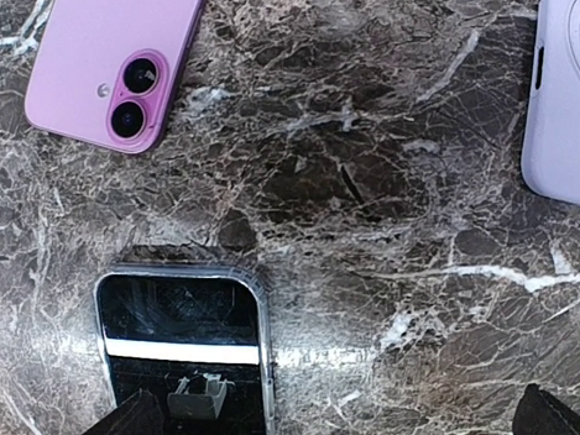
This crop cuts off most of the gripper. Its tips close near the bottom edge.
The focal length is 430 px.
How far do I shift left or right to line up with the black phone located at [184, 329]?
=> left: 0.063 meters
The pink phone located at [121, 26] is to the right of the end effector, true? Answer yes or no.
=> no
How far ahead, along the approach direction, is the pink phone located at [121, 26] from the gripper fingers?
=> approx. 0.101 meters
How far should the end effector advance along its axis to be level with the black phone located at [184, 329]?
=> approx. 0.059 meters
Quick one: in the hand's frame, is the pink phone located at [121, 26] up or down from the tool line, and how far?
=> up: 0.090 meters
